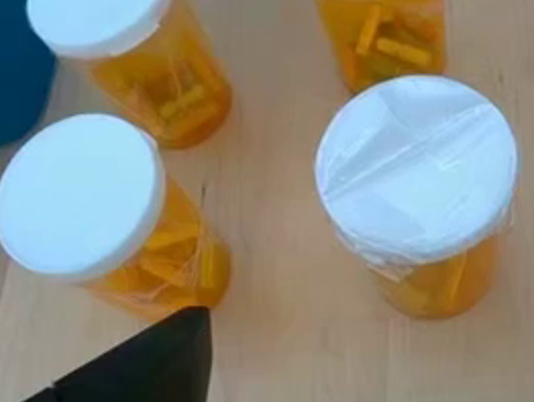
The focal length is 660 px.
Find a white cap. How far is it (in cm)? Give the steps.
Location: (82, 184)
Edge pixels: (41, 275), (118, 120)
Apparent span = sqrt((118 - 41)^2 + (275 - 120)^2) = 173 px
Actual span: about 4.4 cm
Distance = focal length * actual span / apparent span = 660 * 4.4 / 173 = 16.8 cm
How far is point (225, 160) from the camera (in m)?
0.24
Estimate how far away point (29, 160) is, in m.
0.17
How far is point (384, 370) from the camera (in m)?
0.20
